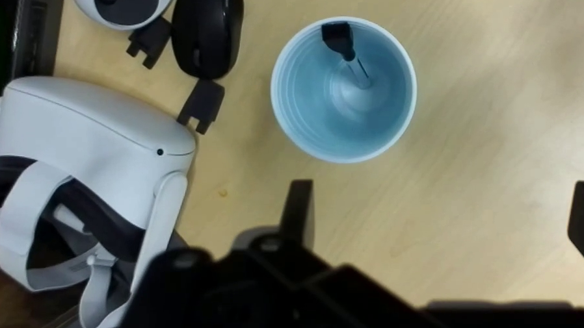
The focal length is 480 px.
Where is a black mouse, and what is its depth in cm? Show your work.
Pixel: (207, 19)
Opposite edges: (171, 19), (240, 29)
Size in the image = sqrt((240 - 171)^2 + (29 - 19)^2) = 70 px
Physical size: about 6.1 cm
Distance = focal length * physical size / size in the image = 480 * 6.1 / 70 = 41.8 cm
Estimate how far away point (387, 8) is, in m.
0.42
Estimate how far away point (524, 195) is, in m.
0.42
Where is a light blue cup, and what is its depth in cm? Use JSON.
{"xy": [343, 120], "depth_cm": 41.9}
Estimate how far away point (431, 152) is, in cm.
42.6
